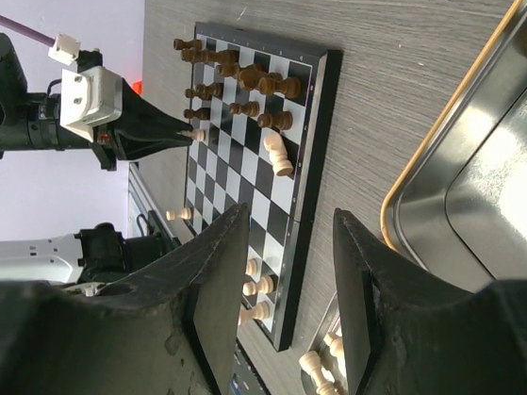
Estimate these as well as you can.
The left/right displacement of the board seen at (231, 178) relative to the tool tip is 7 centimeters to the left.
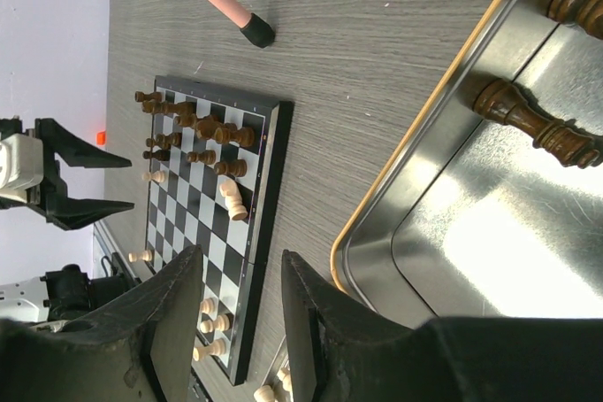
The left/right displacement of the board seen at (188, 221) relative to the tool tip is 7 centimeters to the left.
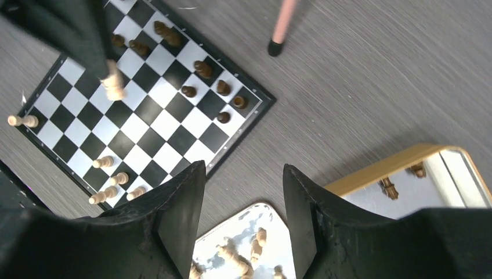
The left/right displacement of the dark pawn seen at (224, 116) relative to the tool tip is 3 centimeters to the left.
